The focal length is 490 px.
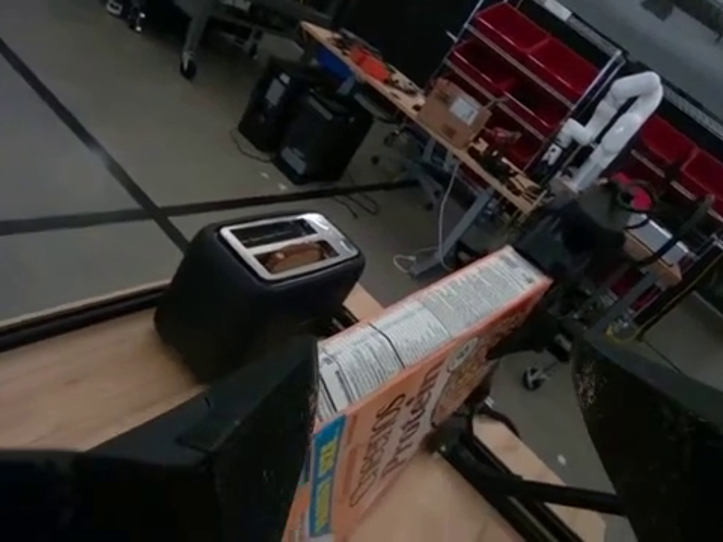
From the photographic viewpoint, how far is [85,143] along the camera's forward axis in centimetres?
238.6

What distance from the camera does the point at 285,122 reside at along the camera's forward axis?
3.261 meters

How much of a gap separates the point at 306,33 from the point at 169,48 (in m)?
1.135

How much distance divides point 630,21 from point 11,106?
4.723 meters

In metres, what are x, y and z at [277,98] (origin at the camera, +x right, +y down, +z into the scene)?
(-0.524, -1.097, 3.173)

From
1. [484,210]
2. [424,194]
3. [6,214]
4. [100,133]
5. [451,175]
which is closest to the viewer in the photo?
[6,214]

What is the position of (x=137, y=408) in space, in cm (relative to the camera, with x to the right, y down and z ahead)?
(-24.9, 15.5, 56.9)

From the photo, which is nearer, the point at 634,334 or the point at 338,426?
the point at 338,426

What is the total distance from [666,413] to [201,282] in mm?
559

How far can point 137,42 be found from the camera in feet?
11.544

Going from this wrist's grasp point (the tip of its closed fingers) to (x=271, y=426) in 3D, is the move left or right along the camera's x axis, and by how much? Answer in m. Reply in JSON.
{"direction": "left", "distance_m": 0.035}

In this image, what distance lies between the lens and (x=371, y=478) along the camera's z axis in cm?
45.7

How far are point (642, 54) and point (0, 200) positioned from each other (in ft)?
15.974

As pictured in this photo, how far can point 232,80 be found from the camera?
3928 millimetres

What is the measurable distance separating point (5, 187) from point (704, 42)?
5.071 m

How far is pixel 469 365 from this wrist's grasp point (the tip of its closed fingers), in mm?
390

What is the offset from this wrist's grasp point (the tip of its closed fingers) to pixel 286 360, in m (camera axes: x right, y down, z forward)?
(-0.035, -0.003, -0.016)

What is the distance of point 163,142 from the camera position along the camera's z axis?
2.750 meters

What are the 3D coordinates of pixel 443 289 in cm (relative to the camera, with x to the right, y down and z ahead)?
(7.4, 1.7, 43.2)

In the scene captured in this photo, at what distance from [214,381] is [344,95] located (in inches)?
120.35

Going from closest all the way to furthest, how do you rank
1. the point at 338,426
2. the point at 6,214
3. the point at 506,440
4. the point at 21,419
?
1. the point at 338,426
2. the point at 21,419
3. the point at 506,440
4. the point at 6,214

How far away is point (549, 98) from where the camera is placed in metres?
4.181

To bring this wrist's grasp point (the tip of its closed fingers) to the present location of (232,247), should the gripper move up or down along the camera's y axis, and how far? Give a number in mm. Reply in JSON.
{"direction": "up", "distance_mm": 46}

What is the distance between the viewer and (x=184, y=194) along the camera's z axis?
8.183ft

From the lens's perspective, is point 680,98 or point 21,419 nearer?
point 21,419

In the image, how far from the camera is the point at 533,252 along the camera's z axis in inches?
19.73
